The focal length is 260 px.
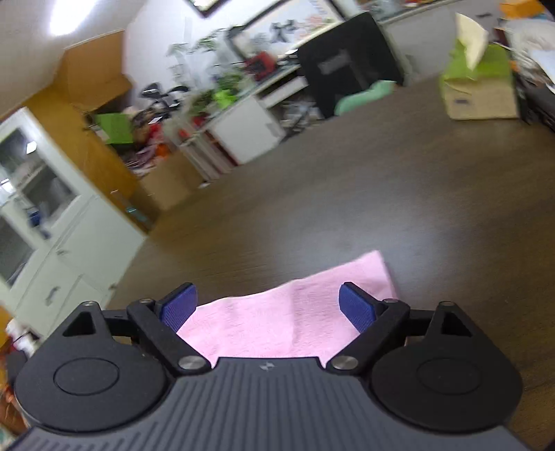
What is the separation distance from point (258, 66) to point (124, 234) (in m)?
1.308

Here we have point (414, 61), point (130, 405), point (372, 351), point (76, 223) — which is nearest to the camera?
point (130, 405)

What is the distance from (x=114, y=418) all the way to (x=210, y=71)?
2238mm

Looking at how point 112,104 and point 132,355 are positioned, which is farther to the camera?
point 112,104

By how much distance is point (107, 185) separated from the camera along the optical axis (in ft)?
3.962

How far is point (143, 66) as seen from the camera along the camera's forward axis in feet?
5.948

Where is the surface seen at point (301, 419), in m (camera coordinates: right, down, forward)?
(0.006, 0.037, 0.040)

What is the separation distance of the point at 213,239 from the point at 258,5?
182.7 cm

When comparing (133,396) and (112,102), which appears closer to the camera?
(133,396)

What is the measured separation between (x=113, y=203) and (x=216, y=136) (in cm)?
87.4

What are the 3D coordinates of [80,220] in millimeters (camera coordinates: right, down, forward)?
(-944, -36, 1041)

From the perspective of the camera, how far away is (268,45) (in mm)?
1423

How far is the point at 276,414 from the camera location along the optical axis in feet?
0.136

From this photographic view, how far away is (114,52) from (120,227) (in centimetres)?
163.5

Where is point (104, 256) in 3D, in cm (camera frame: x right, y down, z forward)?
(-81.8, 14.1, 109.1)

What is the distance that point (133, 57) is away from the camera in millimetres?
1737

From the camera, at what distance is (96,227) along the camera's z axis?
109.0cm

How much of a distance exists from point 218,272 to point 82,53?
2.178m

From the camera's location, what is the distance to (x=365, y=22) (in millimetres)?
718

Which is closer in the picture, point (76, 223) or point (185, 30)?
point (76, 223)

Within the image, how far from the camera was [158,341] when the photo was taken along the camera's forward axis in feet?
0.209

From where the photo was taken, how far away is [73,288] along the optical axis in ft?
3.145

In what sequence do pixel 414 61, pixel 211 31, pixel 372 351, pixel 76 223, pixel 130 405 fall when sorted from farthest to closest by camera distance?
1. pixel 211 31
2. pixel 414 61
3. pixel 76 223
4. pixel 372 351
5. pixel 130 405
